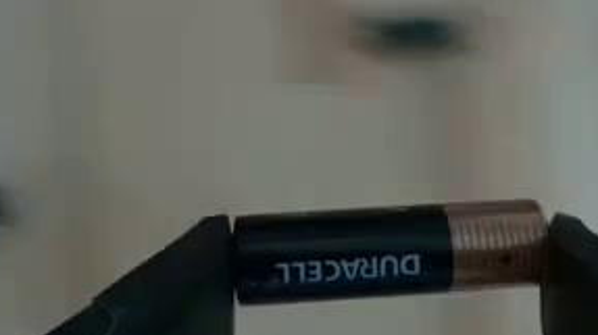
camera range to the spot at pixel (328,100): 24 centimeters
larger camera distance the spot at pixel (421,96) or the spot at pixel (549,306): the spot at pixel (421,96)
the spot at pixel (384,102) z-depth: 25 centimeters
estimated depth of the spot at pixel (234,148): 23 centimeters
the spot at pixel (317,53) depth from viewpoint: 24 centimeters
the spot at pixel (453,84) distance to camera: 26 centimeters
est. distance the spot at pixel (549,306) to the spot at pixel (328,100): 15 centimeters
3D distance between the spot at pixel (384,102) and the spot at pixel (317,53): 3 centimeters
